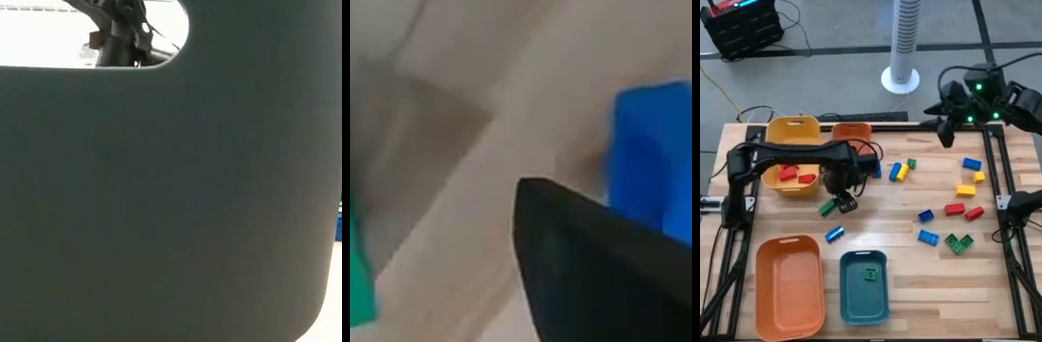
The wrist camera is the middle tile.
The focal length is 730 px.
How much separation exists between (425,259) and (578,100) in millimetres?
63

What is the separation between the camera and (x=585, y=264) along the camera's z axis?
9.0 cm

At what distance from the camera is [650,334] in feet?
0.258

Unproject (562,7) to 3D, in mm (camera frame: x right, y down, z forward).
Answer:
(9, -37, 172)

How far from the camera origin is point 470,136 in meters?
0.188

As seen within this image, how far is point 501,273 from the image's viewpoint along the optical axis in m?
0.225

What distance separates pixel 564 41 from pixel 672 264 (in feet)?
0.331

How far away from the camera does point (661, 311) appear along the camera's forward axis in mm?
77

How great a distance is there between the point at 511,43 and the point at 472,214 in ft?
0.175

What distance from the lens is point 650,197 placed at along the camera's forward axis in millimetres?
186

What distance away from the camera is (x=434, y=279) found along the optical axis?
218 millimetres

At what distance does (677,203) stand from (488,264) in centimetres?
6.4

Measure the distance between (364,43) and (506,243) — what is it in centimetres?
8.0

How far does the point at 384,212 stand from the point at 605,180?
6.0 cm

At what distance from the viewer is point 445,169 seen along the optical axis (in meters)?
0.193

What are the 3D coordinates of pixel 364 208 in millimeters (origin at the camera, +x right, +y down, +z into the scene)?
(-41, 10, 193)

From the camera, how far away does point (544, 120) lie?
19.2 centimetres

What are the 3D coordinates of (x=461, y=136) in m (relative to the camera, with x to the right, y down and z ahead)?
(-0.015, -0.009, 0.187)
